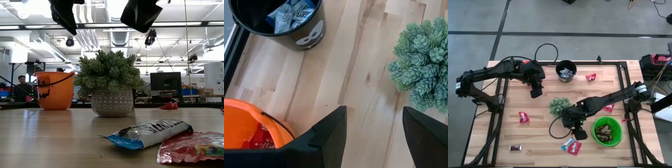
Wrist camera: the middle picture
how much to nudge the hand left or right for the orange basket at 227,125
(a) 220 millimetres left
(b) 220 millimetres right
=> a
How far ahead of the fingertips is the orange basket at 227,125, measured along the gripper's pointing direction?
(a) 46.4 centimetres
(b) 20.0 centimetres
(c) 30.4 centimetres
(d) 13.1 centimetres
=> d
